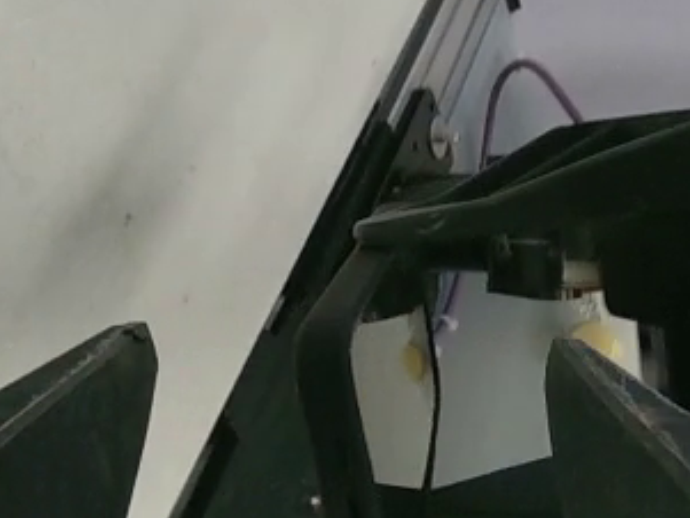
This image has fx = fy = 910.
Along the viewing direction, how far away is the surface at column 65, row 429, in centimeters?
11.1 cm.
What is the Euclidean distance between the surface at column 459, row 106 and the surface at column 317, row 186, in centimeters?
22.1 cm.
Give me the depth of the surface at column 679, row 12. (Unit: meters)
0.744 m.
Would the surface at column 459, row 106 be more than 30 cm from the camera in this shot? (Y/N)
Y.
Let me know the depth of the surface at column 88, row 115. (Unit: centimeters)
34.4 cm.
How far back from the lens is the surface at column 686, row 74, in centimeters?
78.7 cm.
